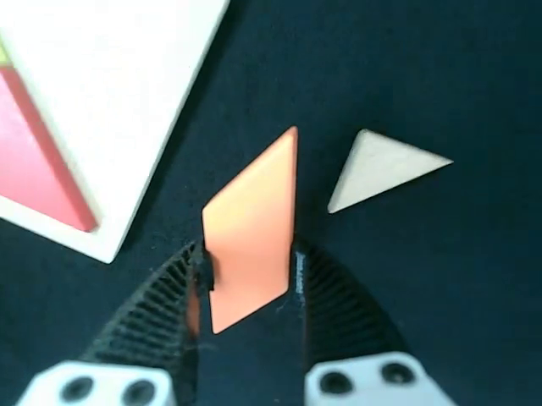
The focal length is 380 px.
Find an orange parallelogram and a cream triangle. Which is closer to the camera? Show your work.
Orange parallelogram: at (251, 227), depth ≈ 12.1 cm
Cream triangle: at (381, 167), depth ≈ 15.1 cm
Comparison: 12.1 < 15.1
Answer: orange parallelogram
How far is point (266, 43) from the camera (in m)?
0.14
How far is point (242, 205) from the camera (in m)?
0.12
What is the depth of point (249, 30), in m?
0.14
